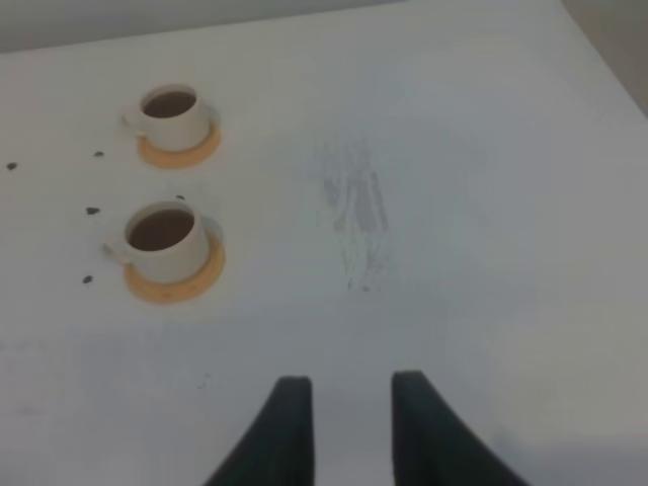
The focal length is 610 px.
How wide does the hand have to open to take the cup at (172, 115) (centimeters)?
Just about 5.5 cm.
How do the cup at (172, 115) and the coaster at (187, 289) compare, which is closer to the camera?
The coaster is closest.
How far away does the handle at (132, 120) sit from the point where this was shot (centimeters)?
About 51.2 cm.
